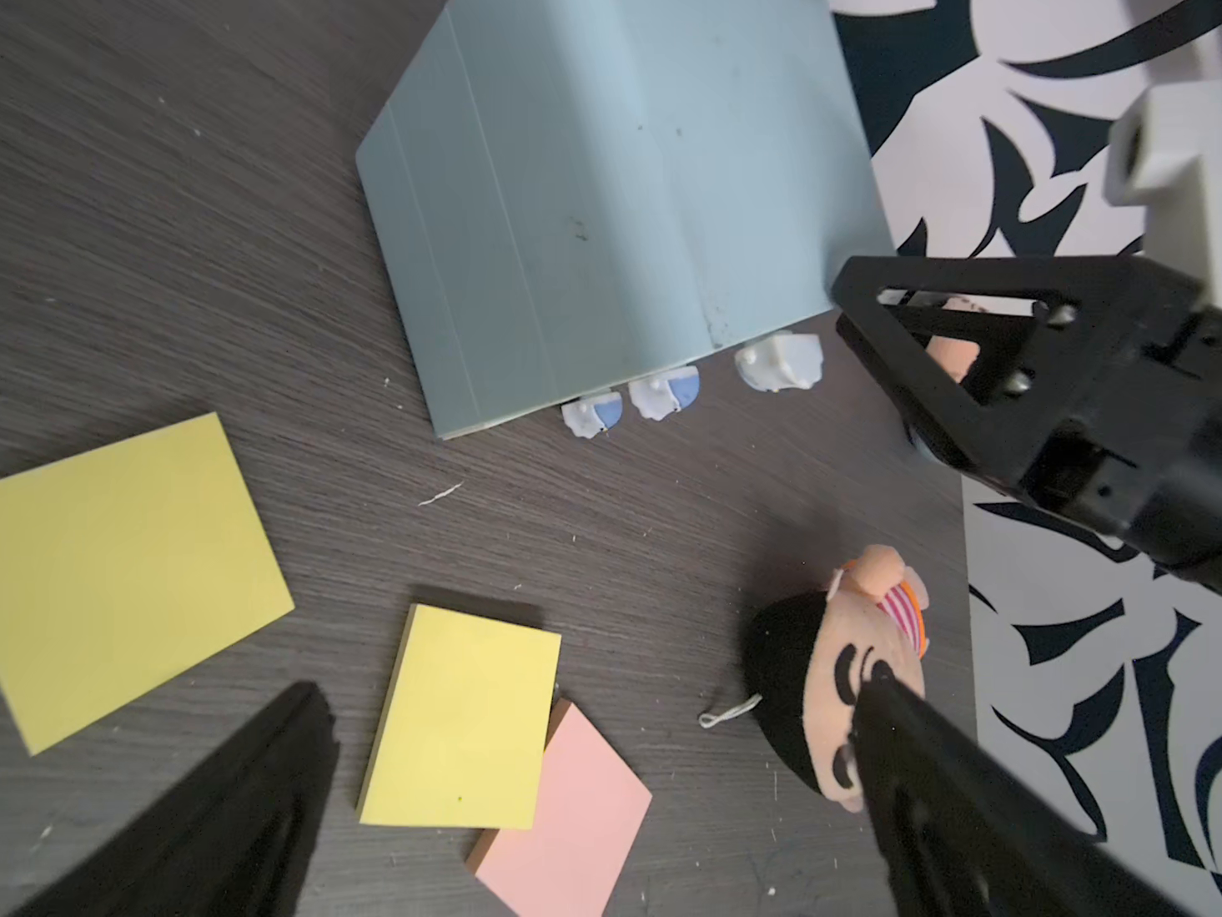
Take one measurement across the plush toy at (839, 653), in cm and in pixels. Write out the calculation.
True size ≈ 15.7 cm
Endpoints: (782, 760), (895, 550)
Apparent size = √((895 - 782)² + (760 - 550)²) = 238 px
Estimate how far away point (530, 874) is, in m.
0.259
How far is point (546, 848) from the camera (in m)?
0.266
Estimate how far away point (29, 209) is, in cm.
19.4
